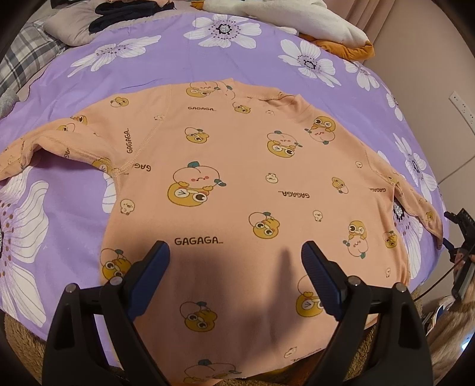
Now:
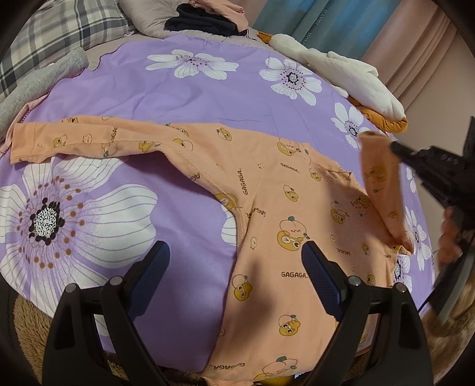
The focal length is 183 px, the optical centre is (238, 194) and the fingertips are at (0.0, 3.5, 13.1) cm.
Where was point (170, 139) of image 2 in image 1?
[55, 128]
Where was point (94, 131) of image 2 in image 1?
[14, 151]
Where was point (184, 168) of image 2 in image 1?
[56, 150]
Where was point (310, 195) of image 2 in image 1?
[231, 132]
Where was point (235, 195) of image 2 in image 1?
[108, 157]
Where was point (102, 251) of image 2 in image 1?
[24, 250]
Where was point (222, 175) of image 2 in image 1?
[96, 141]
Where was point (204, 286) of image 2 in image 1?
[77, 267]
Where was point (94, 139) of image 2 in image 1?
[15, 158]
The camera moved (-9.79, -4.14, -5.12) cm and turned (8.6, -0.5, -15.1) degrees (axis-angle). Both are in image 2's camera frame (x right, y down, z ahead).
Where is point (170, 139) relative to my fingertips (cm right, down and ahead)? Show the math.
Same point in image 1: (55, 128)
Lens distortion: too large to triangulate
Depth ≈ 17.0 cm
Right of the camera ≈ -6.8 cm
Down from the camera ≈ -5.6 cm
Offset = (right, down, depth) - fingertips = (-6.8, -5.6, 17.0) - (0.0, 3.5, 13.1) = (-6.8, -9.1, 3.9) cm
If I closed now, would that point be between the fingertips? no
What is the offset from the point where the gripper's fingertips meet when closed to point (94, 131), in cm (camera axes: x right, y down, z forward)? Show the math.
Same point in image 1: (14, 151)
Lens distortion: too large to triangulate
Depth ≈ 14.5 cm
Right of the camera ≈ -15.8 cm
Down from the camera ≈ -6.9 cm
Offset = (right, down, depth) - fingertips = (-15.8, -6.9, 14.5) - (0.0, 3.5, 13.1) = (-15.8, -10.4, 1.4) cm
If I closed now, would that point be between the fingertips? no
